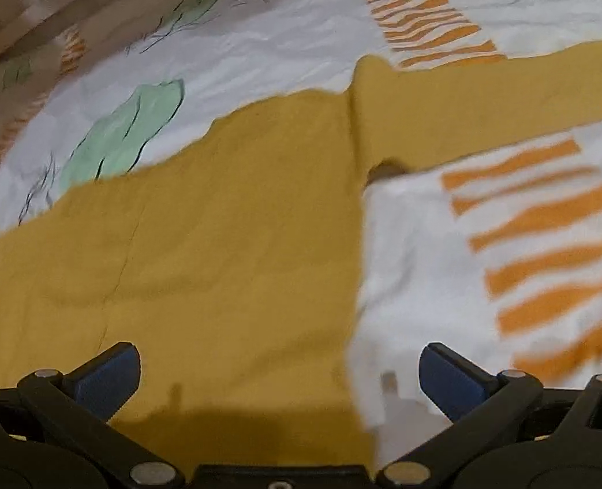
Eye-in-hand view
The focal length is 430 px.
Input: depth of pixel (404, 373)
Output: 17.7 centimeters.
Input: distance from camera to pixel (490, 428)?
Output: 6.8 centimeters.
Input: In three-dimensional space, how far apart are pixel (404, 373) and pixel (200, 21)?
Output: 76.8 centimeters.
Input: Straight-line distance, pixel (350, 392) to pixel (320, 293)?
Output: 6.2 centimeters.
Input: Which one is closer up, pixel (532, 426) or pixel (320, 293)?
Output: Pixel (532, 426).
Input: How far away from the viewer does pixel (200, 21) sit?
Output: 72.7 centimeters.
